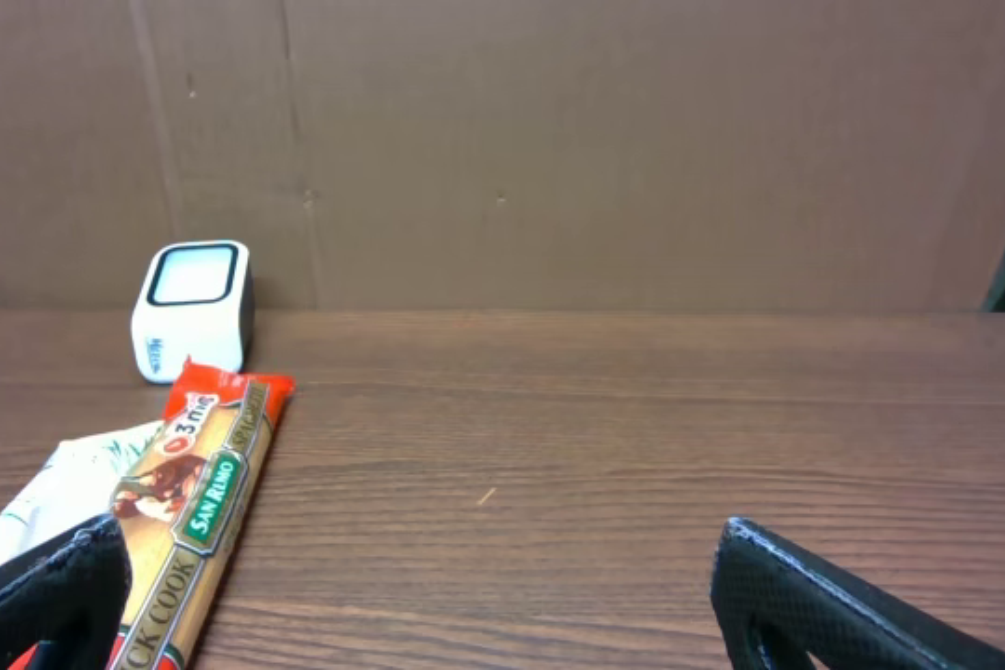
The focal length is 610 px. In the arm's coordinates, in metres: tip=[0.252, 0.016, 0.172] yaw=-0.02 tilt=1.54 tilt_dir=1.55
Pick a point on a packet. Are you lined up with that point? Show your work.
Packet: at (185, 490)
Going straight down, the gripper lands: below the image
Offset right in the image: about -0.134 m
Offset up in the image: about 0.191 m
Image right, in the arm's axes = (cos(yaw), sin(yaw)) = (cos(-0.02), sin(-0.02)) = (1.000, -0.020)
Image up, in the arm's axes = (-sin(yaw), cos(yaw)) = (0.020, 1.000)
Move = offset right * image right + offset up * image up = -0.134 * (1.000, -0.020) + 0.191 * (0.020, 1.000) = (-0.130, 0.194) m
New position = tip + move = (0.252, 0.016) + (-0.130, 0.194) = (0.122, 0.210) m
Length of the move = sqrt((-0.130)^2 + 0.194^2) = 0.234 m
Lined up (within 0.02 m)? 0.234 >= 0.02, so no
